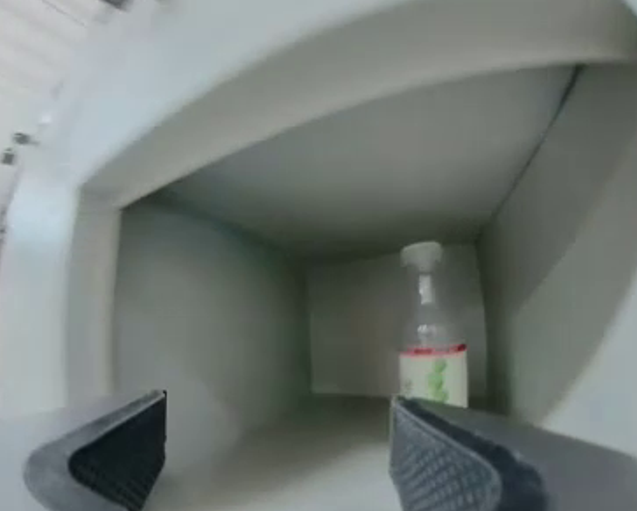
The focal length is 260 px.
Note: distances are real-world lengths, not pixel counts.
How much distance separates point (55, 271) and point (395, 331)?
430 millimetres

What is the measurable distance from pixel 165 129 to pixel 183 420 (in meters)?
0.221

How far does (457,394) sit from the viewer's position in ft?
0.676

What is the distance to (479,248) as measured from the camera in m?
0.361

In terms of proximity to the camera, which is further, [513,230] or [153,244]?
[513,230]

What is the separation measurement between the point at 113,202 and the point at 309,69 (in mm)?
130

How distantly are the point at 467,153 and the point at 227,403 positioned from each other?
30.5 centimetres

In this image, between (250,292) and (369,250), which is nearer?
(250,292)

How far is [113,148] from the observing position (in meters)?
0.100

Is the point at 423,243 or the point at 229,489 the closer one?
the point at 229,489

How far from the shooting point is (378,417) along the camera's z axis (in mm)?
315

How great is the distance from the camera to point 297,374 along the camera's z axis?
1.300 ft

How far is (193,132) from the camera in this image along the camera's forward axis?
0.092 metres

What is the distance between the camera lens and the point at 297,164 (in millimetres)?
184

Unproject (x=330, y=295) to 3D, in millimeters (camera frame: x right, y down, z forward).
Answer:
(22, 71, 464)

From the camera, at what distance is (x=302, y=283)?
0.459 metres

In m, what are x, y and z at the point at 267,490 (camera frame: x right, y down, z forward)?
(-0.031, 0.176, 0.154)

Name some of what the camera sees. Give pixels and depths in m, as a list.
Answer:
- bottle (434, 332): 0.225 m
